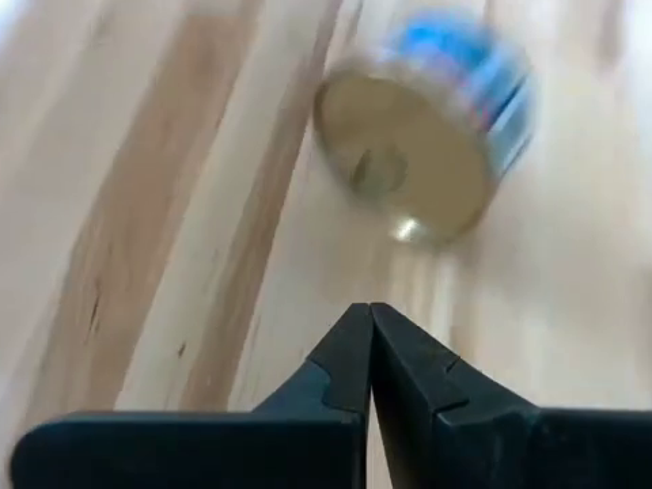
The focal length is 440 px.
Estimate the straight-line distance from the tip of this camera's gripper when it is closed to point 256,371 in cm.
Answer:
9.7

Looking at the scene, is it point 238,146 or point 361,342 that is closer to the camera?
point 361,342

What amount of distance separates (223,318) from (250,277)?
0.073ft

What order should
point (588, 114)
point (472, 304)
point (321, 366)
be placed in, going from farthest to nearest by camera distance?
point (588, 114)
point (472, 304)
point (321, 366)

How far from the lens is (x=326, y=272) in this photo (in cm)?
20.9

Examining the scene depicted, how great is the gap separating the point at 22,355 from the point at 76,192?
0.078 meters

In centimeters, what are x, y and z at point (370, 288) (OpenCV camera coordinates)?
(2.1, 2.1, 20.7)

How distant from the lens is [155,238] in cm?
20.9

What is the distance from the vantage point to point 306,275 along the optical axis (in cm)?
20.7

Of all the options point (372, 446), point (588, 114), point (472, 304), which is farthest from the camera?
point (588, 114)

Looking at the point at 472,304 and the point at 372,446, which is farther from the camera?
the point at 472,304

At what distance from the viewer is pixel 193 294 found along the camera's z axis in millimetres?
200

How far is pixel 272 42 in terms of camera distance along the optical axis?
257mm

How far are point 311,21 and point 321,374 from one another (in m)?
0.252

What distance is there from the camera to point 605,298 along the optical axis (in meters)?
0.214

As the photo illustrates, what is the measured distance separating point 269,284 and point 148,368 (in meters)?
0.063

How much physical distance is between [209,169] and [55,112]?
8.8cm

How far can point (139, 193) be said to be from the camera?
0.216 metres

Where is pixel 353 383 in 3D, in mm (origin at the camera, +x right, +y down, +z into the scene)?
(4, 21, 65)

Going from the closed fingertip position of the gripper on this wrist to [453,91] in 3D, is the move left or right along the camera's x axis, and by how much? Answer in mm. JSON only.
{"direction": "right", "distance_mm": 34}

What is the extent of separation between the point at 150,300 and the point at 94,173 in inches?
2.89

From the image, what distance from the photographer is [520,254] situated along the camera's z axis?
21.9cm

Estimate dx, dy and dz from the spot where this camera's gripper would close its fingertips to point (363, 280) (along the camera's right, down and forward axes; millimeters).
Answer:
(6, -3, 99)

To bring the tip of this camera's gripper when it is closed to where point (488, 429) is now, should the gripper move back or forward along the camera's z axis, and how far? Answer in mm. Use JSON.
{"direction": "back", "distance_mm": 65}

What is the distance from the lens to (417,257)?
215 mm

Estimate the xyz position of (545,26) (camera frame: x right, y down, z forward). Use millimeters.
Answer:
(141, -140, 280)

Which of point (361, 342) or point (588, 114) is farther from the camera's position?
point (588, 114)
